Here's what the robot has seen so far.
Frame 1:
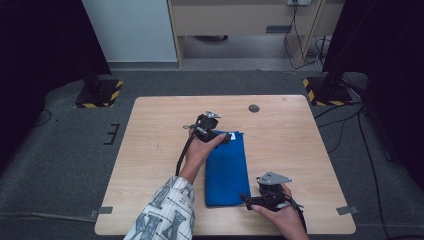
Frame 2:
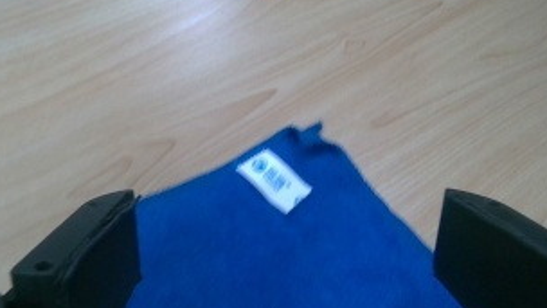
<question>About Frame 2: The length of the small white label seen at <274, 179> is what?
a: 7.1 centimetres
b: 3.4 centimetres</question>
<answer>b: 3.4 centimetres</answer>
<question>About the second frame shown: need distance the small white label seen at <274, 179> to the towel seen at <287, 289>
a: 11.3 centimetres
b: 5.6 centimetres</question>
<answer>b: 5.6 centimetres</answer>
